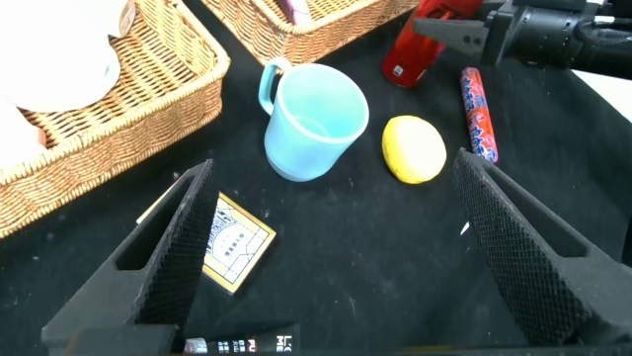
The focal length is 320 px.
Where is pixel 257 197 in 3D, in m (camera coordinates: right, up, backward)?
(-0.051, -0.020, -0.309)

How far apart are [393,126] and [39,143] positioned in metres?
0.321

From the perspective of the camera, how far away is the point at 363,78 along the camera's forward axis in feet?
1.401

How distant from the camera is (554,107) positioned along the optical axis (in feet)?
1.735

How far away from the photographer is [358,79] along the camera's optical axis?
0.423 metres

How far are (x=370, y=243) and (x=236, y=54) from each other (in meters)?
0.265

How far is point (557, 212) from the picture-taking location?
0.425 m

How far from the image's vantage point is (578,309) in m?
0.067

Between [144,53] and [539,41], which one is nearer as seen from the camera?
[539,41]

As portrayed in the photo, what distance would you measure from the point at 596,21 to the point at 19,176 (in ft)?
1.497

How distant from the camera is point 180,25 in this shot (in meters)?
0.302

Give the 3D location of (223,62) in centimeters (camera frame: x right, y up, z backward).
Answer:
(-7.7, 10.1, -28.3)

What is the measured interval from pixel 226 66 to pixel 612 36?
330 millimetres

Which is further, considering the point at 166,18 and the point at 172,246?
the point at 166,18

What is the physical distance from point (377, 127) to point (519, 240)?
323 millimetres

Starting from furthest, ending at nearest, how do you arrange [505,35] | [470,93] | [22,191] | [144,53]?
1. [470,93]
2. [144,53]
3. [505,35]
4. [22,191]

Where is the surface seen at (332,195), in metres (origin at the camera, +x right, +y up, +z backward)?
(0.023, -0.019, -0.335)

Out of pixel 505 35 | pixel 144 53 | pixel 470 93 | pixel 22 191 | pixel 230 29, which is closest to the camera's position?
pixel 22 191

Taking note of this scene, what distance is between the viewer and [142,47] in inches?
13.02

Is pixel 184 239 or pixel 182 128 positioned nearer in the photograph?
pixel 184 239

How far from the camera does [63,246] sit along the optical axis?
0.799 feet

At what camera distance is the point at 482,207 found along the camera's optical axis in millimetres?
103

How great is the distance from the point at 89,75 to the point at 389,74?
0.340 m
